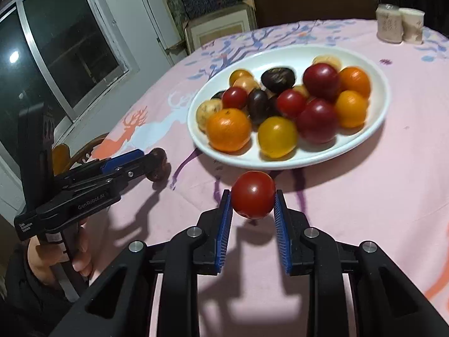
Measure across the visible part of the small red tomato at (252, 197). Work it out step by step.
Actual size ~ 3.1 cm
Opposite edges: (251, 219), (255, 170)
Apparent size = sqrt((255 - 251)**2 + (219 - 170)**2) = 49 px
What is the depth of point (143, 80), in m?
1.233
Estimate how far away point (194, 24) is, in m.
1.322
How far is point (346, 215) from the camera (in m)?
0.135
